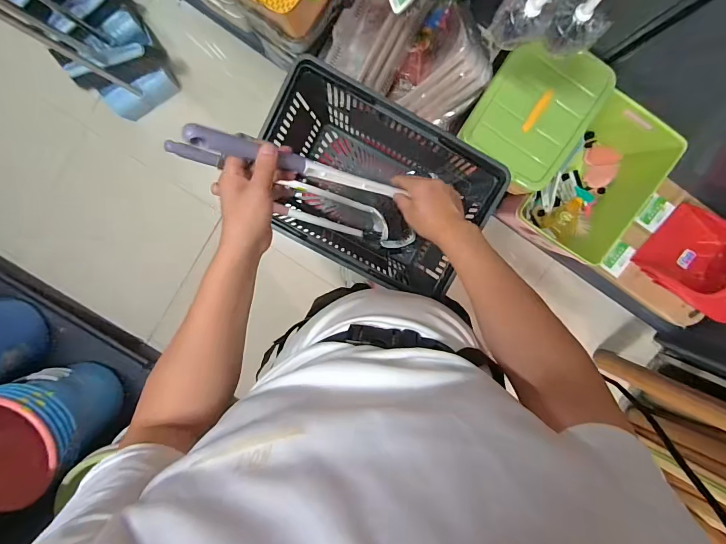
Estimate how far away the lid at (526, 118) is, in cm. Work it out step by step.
Opposite edges: (597, 57), (510, 192)
Real span ≈ 42.1 cm
Apparent span = √((597 − 510)² + (192 − 57)²) = 161 px
Focal length ≈ 360 px
Depth = focal length × real span / apparent span = 360 × 42.1 / 161 = 94.1 cm
